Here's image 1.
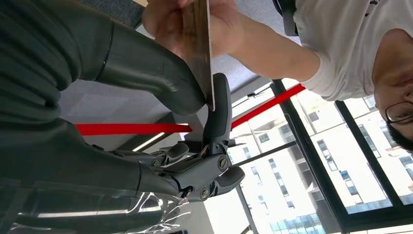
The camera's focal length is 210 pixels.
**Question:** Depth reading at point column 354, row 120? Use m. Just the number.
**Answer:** 2.92

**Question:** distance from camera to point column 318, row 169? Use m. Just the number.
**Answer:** 3.08

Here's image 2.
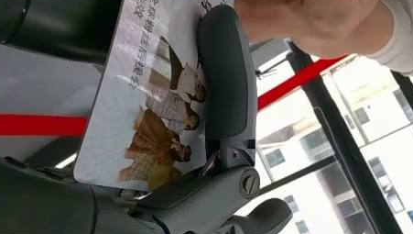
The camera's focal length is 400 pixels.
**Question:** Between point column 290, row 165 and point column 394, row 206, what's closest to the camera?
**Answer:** point column 394, row 206

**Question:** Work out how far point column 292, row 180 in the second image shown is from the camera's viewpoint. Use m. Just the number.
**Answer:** 3.74

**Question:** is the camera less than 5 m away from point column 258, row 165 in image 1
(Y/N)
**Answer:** Y

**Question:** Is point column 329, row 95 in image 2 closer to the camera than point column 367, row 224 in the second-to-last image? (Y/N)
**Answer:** N

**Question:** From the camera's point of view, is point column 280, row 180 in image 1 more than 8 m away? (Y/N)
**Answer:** N

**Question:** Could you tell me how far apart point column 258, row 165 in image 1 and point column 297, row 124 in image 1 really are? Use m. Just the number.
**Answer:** 1.00

